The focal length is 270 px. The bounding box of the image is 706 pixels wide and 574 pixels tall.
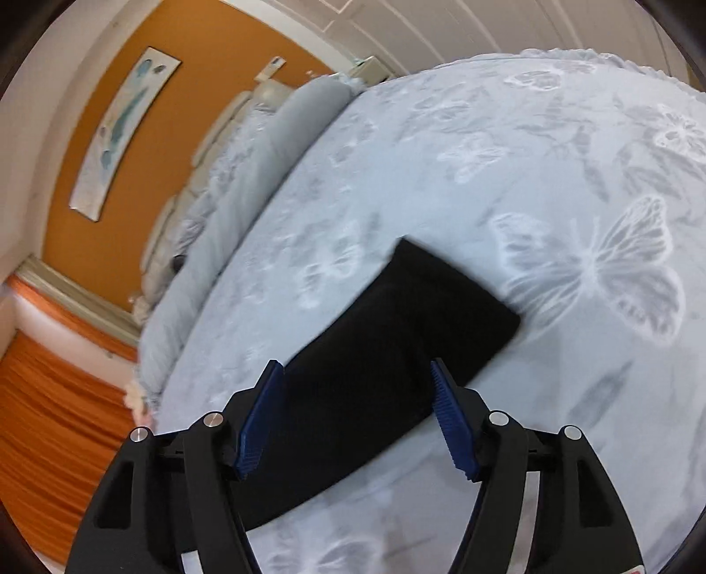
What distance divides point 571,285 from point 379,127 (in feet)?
1.368

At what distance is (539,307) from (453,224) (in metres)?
0.100

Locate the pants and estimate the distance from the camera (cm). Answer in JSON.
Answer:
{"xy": [388, 353], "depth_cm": 18.2}

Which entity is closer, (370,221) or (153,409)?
(370,221)

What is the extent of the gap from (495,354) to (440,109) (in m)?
0.323

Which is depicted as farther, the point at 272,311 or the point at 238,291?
the point at 238,291

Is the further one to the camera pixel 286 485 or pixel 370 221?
pixel 370 221

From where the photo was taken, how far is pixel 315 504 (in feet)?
0.576

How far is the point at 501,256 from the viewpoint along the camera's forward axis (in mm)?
160

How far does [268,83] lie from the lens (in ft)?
4.295

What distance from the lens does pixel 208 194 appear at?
1141 mm

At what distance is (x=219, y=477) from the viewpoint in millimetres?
50

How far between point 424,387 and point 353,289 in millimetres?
130

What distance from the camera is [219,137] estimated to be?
1387mm

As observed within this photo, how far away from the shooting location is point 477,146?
0.702 feet

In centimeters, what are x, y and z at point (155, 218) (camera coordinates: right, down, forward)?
(-154.5, -61.0, 163.9)

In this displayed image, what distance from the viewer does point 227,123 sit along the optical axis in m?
1.362

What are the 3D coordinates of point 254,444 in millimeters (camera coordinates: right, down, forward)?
(-32, 47, 75)

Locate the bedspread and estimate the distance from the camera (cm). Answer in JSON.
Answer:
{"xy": [530, 177], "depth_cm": 16.0}
